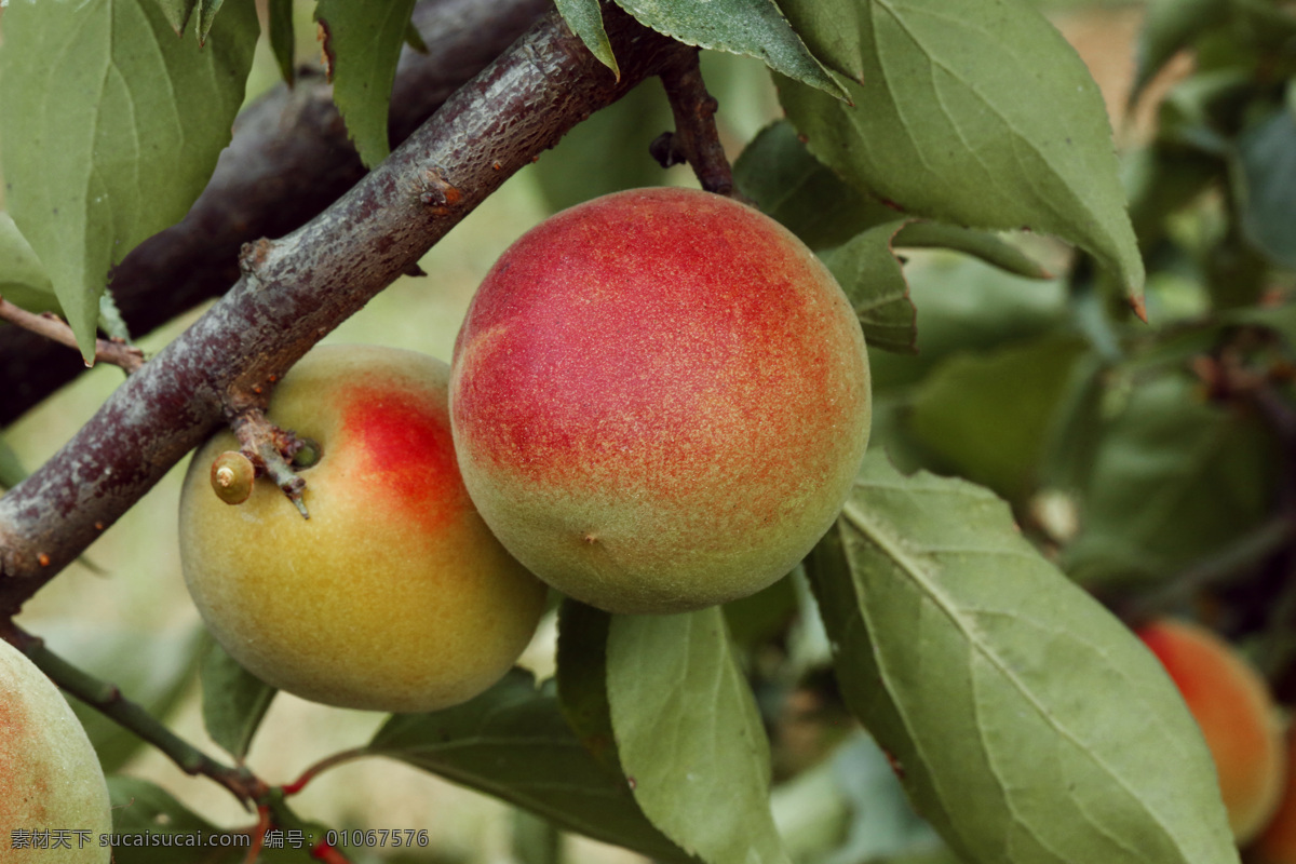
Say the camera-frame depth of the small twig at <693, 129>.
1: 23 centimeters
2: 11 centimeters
1
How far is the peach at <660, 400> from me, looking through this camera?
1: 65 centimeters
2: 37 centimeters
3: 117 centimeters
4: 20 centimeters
4
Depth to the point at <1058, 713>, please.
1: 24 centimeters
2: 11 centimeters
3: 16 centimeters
1
